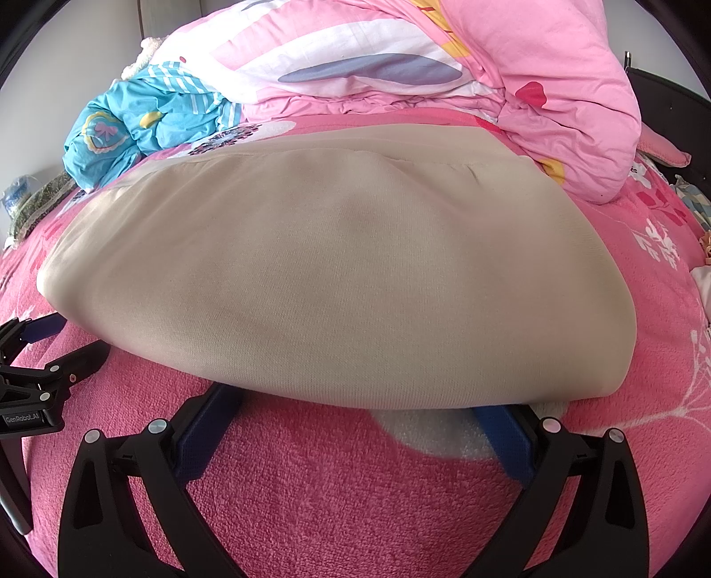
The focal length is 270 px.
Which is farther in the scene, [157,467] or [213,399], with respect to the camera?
[213,399]

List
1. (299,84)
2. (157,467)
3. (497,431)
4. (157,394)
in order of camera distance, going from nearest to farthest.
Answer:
1. (157,467)
2. (497,431)
3. (157,394)
4. (299,84)

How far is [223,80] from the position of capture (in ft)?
1.217

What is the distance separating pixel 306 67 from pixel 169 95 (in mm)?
369

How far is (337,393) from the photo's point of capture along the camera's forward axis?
0.090 meters

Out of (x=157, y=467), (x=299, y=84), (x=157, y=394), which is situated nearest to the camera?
(x=157, y=467)

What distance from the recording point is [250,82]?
381mm

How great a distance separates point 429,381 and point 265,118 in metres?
0.594

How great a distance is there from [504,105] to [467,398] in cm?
39.7

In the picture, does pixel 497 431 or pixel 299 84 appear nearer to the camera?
pixel 497 431

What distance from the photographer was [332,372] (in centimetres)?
9.0

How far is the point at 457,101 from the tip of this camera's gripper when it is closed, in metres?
0.525

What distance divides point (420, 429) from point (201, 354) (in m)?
0.099

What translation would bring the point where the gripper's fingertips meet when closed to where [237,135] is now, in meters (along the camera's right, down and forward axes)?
(-0.223, -0.333, 0.285)

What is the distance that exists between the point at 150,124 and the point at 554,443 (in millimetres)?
815

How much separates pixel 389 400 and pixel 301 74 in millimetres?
471

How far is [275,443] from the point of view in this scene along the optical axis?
10.8 centimetres

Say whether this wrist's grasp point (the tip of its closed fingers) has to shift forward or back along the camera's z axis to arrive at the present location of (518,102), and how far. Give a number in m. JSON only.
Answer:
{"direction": "forward", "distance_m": 0.105}

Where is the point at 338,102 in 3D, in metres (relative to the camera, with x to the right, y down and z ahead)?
(-0.034, -0.391, 0.457)

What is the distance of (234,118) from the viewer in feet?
1.560

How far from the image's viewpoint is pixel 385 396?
0.088 m

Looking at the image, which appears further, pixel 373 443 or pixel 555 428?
pixel 373 443

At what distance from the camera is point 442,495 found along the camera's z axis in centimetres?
8.2

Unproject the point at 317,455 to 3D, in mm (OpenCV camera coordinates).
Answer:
(-17, 72, 105)

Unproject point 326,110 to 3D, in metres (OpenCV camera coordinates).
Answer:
(-0.059, -0.375, 0.466)

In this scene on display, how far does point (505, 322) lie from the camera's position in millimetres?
97

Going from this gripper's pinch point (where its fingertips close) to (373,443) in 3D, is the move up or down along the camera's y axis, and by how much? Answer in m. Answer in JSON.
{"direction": "down", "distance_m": 0.030}
